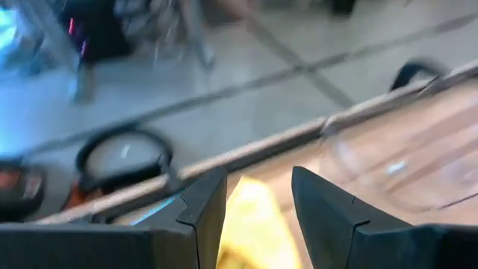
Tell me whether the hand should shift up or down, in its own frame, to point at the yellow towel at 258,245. down
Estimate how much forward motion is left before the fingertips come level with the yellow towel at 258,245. around 97 millimeters
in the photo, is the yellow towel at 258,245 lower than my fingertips yes
